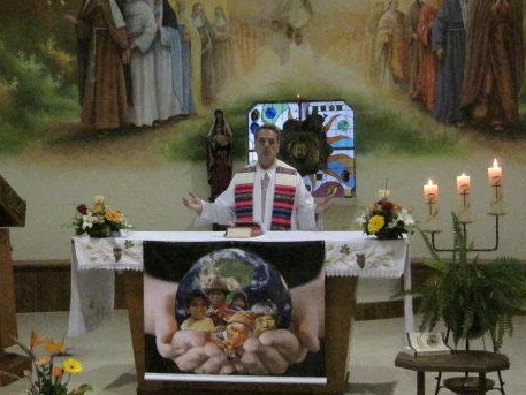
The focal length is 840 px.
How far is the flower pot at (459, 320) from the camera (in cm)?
464.8
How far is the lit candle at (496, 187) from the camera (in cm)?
494.9
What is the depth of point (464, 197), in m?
5.070
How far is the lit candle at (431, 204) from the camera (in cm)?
522.7
